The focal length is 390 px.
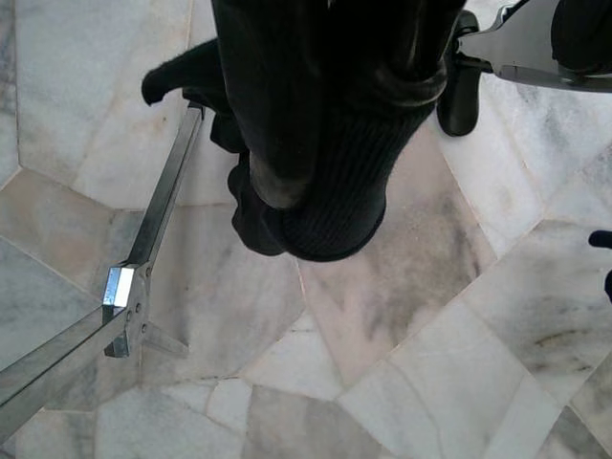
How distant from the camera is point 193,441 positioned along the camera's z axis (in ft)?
2.380

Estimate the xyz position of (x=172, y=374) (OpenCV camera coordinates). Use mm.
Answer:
(-244, 273, 714)

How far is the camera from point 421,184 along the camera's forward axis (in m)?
0.658

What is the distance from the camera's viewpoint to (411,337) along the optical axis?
2.295ft

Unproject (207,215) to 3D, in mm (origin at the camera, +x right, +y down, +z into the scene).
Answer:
(-168, -17, 666)

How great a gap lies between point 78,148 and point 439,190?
607 mm

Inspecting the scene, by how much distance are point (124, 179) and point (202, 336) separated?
1.001ft

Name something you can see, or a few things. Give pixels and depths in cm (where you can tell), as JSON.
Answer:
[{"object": "black knitted cloth", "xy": [325, 143]}, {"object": "marble floor", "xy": [382, 316], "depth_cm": 69.7}]

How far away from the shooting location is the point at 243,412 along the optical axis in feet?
2.359

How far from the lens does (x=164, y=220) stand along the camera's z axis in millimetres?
564

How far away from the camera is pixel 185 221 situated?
66.5cm

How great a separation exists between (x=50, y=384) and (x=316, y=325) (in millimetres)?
491

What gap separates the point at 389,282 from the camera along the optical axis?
27.09 inches

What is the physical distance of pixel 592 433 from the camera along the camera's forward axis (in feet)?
2.352

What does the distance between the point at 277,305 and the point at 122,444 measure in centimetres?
39.6
